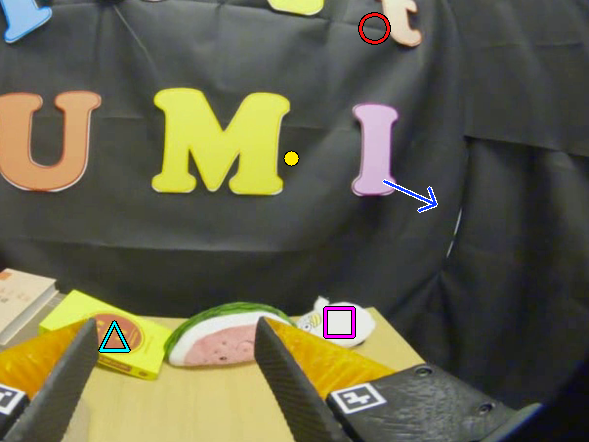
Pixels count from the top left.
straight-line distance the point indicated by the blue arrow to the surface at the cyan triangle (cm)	102
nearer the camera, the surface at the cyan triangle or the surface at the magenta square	surface at the cyan triangle
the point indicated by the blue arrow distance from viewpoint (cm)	100
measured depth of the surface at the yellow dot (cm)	83
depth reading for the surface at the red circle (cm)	80
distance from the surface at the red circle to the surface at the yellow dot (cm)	57
